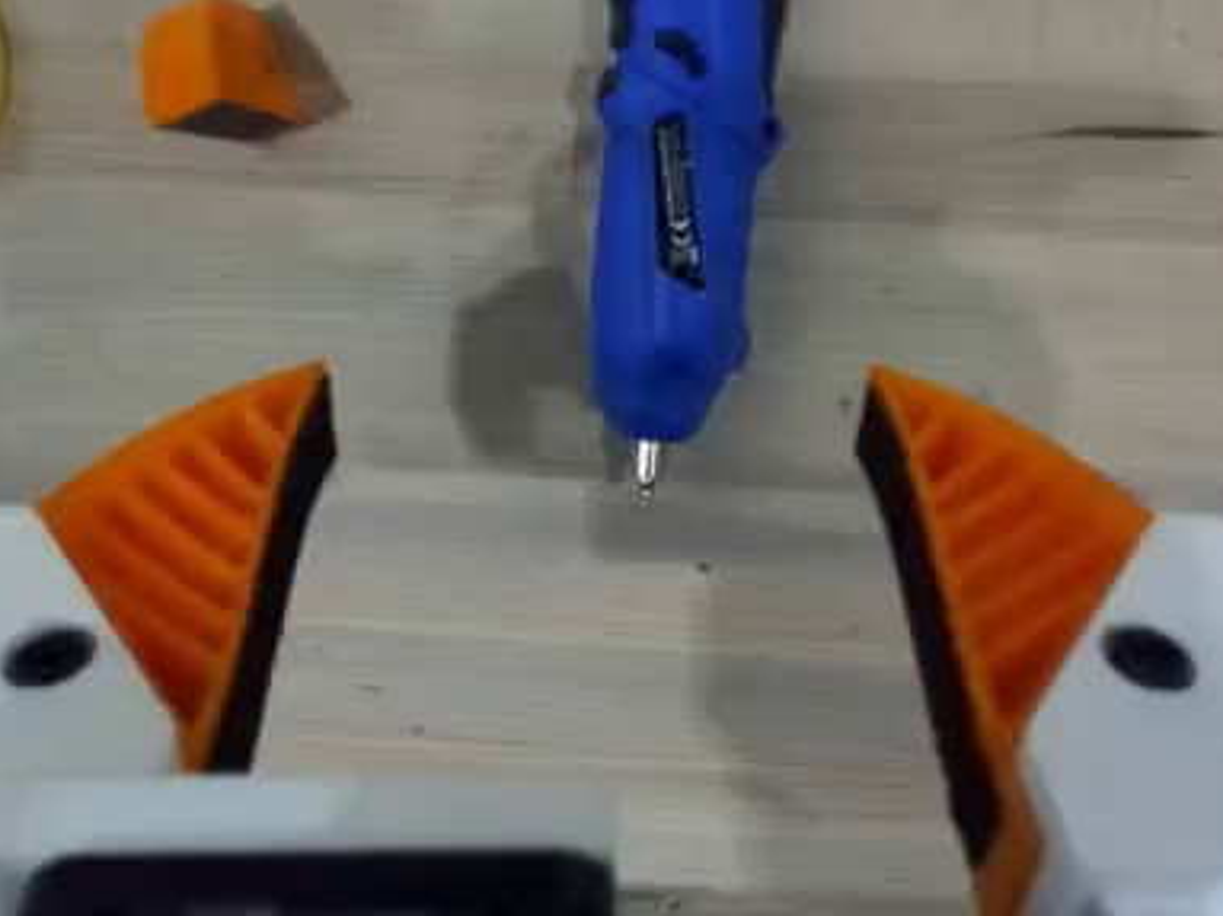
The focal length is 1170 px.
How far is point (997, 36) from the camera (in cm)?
36.6
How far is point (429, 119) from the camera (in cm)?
37.5
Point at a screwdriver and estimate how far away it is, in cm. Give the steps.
Pixel: (688, 119)
Edges: (602, 126), (778, 131)
Size in the image = √((778 - 602)² + (131 - 126)²) = 176 px
Physical size ≈ 5.2 cm
Depth = focal length × physical size / size in the image = 1170 × 5.2 / 176 = 34.6 cm
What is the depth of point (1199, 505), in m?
0.382
